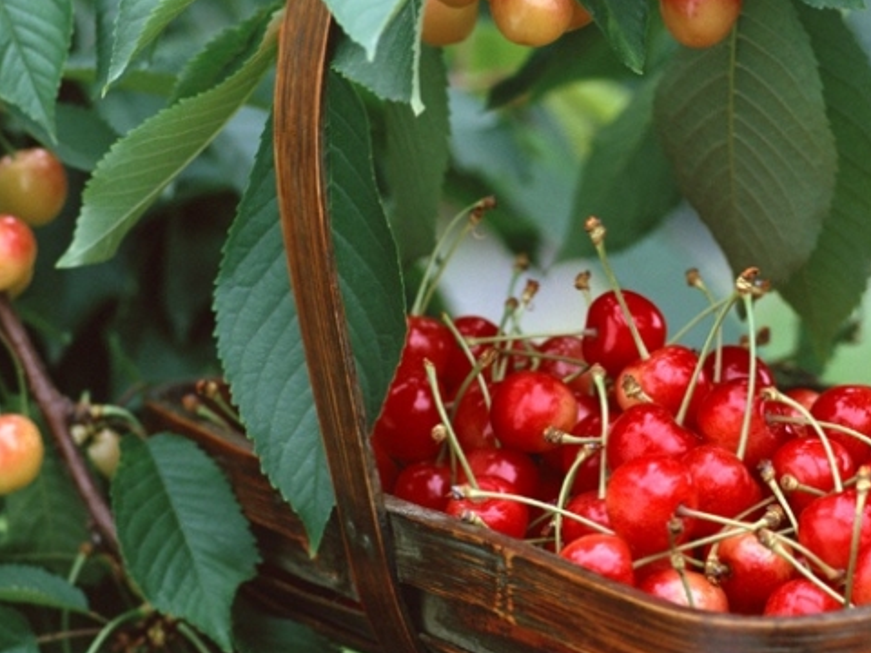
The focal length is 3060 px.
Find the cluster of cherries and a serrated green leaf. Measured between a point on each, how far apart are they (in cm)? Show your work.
Cluster of cherries: pixel (719, 467), depth ≈ 74.9 cm
Serrated green leaf: pixel (861, 189), depth ≈ 89.0 cm
Gap in the image plane ≈ 8.2 cm
Depth gap = 89.0 - 74.9 = 14.1 cm
Distance = sqrt(gap in the image plane^2 + depth gap^2) = sqrt(8.2^2 + 14.1^2) = 16.3 cm
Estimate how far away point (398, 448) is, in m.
0.809
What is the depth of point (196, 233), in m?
1.011
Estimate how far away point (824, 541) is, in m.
0.730
